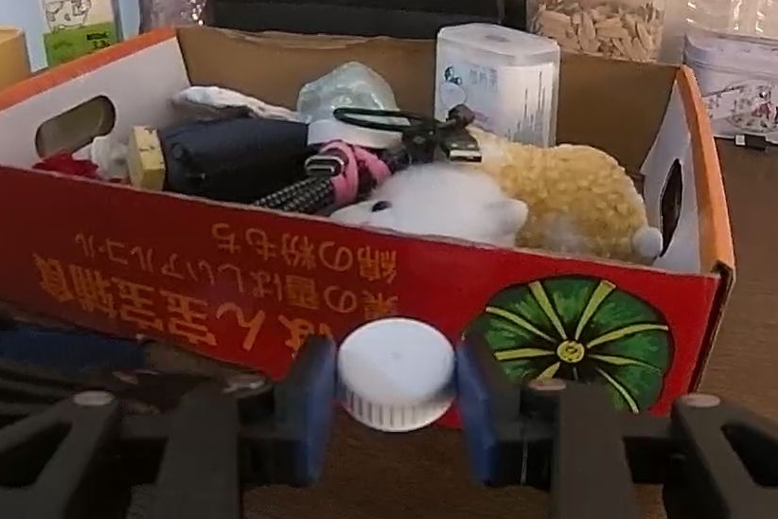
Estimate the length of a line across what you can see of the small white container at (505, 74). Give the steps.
Physical size ≈ 6.4 cm
Opposite edges: (436, 78), (557, 89)
Size in the image = √((557 − 436)² + (89 − 78)²) = 121 px
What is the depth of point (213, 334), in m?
0.235
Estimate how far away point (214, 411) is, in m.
0.085
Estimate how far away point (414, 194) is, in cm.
23.6
